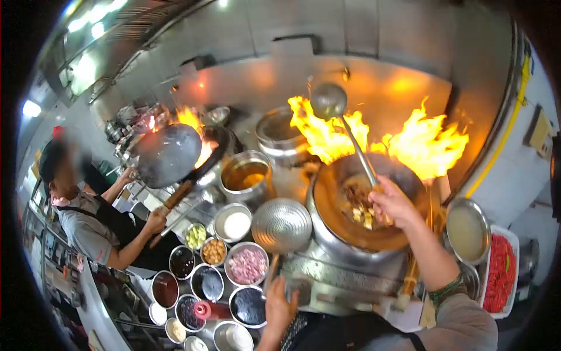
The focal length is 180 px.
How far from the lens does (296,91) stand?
81.14 inches

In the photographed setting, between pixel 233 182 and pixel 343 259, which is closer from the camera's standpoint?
pixel 343 259

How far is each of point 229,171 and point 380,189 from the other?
63.9 centimetres

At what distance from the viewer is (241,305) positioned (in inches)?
20.00

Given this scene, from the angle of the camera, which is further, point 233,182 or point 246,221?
point 233,182

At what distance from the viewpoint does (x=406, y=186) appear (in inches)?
23.69

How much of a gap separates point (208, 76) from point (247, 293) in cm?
194.4

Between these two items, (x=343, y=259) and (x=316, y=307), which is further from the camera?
(x=343, y=259)

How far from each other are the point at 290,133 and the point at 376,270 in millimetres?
924

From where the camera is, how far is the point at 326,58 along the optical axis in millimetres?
1889

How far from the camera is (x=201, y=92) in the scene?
1.62m

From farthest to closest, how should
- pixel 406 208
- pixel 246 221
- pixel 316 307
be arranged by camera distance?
pixel 246 221, pixel 316 307, pixel 406 208

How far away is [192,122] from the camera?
162.0cm

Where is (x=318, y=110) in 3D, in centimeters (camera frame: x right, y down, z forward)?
(9.8, -25.1, 63.9)

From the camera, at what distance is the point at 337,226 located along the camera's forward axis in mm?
623

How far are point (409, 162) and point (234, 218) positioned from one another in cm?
80.8

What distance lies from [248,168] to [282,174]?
0.23 m

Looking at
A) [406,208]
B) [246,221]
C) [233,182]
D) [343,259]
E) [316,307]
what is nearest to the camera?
[406,208]

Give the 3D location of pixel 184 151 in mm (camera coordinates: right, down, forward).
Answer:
(-664, -163, 961)

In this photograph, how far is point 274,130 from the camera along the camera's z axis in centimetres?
112.7

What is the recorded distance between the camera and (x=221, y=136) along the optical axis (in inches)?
40.80

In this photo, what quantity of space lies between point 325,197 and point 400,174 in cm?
33.6

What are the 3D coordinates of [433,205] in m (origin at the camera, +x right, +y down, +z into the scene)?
(0.696, 0.138, 0.675)
